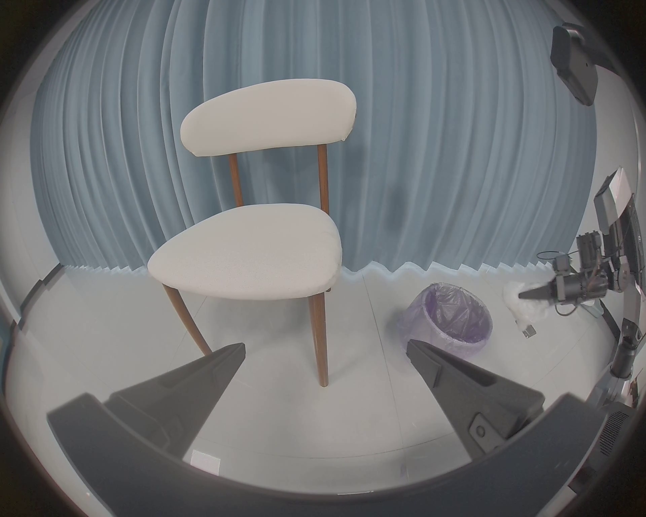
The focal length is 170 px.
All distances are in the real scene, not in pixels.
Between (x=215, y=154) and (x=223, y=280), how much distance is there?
41.7cm

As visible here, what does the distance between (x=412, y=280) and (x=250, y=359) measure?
2.662 ft

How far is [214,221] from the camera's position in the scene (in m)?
0.406

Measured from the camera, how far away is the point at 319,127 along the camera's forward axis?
355 mm

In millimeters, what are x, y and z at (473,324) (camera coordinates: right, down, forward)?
(451, 196, 404)

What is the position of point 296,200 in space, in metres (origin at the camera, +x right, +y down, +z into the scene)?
(-0.113, -0.250, 0.714)

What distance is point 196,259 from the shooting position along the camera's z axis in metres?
0.266

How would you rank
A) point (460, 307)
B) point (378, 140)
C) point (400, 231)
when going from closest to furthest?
point (460, 307), point (378, 140), point (400, 231)

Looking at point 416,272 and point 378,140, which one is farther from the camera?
point 416,272

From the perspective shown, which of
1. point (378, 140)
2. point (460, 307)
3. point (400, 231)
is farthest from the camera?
point (400, 231)

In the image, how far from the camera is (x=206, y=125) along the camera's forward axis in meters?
0.332

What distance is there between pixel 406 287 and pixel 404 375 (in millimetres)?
429

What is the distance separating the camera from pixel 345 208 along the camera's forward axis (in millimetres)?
736

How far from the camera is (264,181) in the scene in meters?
0.603

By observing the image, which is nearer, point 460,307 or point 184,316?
point 184,316

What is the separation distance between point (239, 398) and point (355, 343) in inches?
16.69

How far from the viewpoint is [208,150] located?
384 mm

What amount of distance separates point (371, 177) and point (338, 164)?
0.144 m

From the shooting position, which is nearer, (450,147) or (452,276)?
(450,147)

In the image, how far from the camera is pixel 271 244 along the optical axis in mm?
300

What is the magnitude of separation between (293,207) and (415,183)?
0.489m

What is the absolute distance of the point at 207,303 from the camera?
2.332ft

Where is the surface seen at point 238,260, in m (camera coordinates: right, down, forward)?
(-0.137, 0.002, 0.264)
